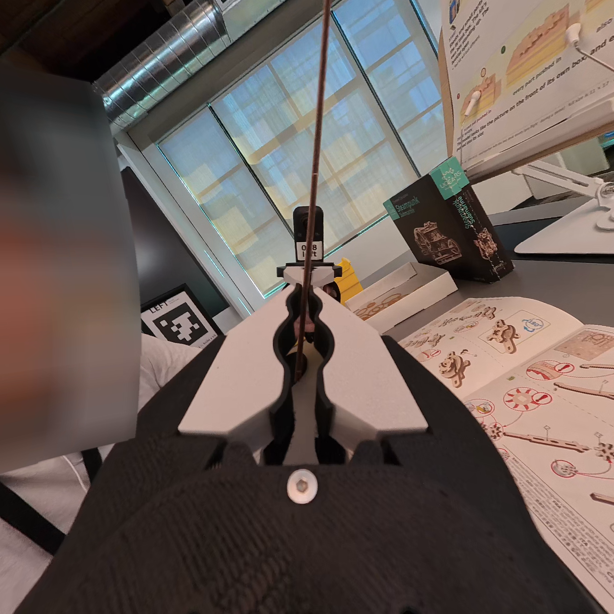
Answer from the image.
Q1. What's the camera's distance to the point at x=524, y=249?
A1. About 37.1 cm

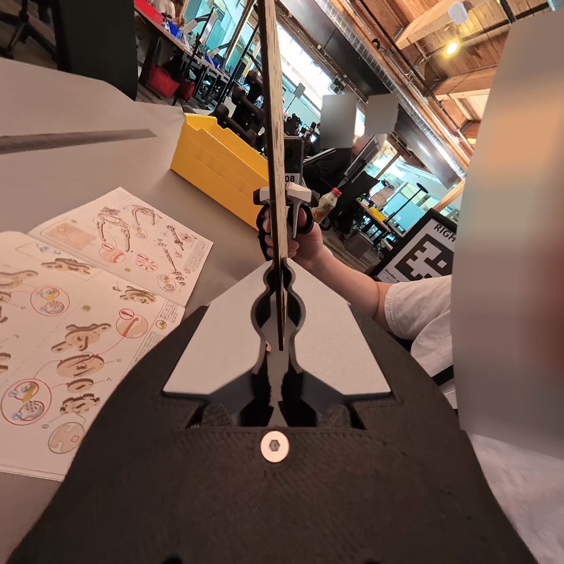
Q2. What's the camera's distance to the point at x=342, y=16?
A2. About 420.9 cm

